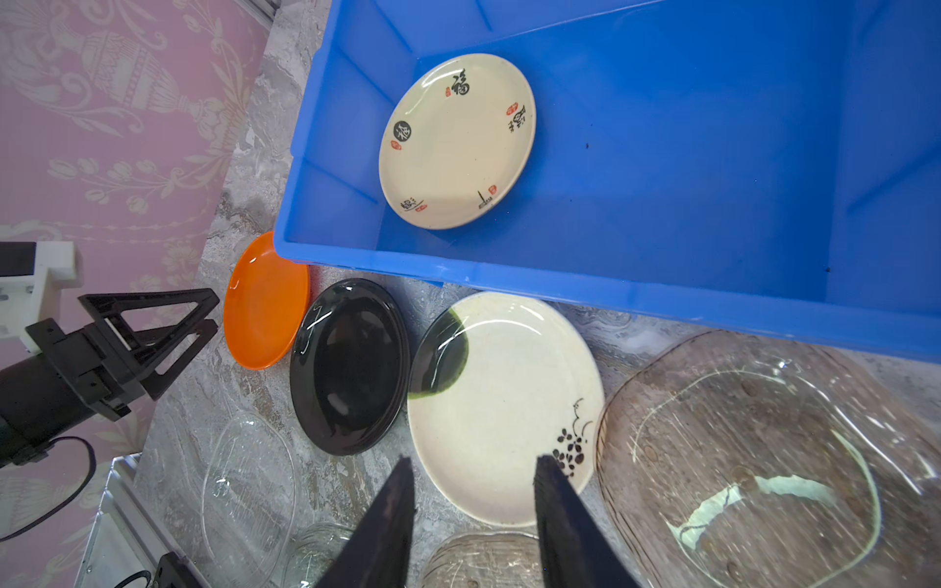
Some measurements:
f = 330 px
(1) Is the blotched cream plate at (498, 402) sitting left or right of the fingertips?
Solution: Right
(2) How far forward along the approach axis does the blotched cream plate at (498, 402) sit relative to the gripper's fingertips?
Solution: 12.7cm
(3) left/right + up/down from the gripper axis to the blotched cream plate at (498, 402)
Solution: Right 2.0cm, down 9.7cm
